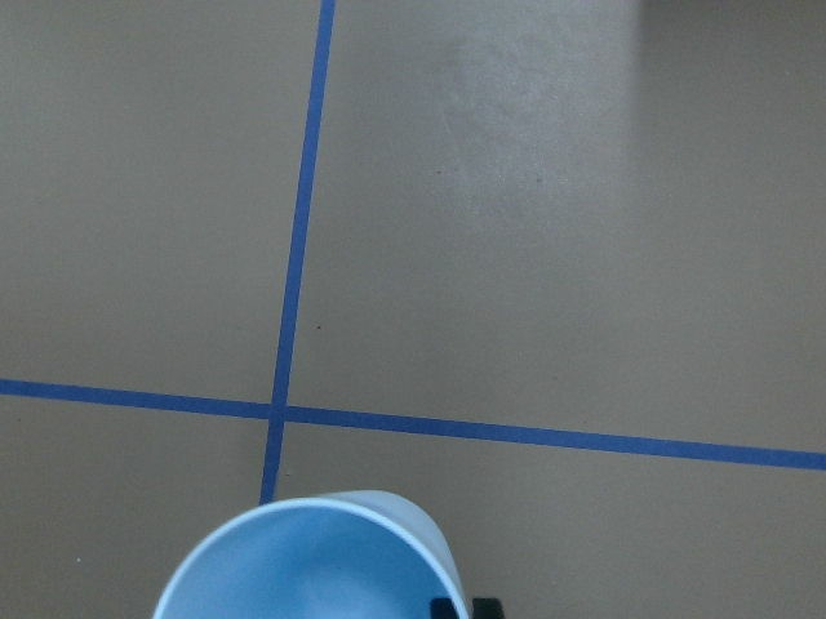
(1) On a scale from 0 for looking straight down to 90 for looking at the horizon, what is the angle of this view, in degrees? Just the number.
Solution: 8
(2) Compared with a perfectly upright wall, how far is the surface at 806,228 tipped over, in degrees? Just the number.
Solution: 90
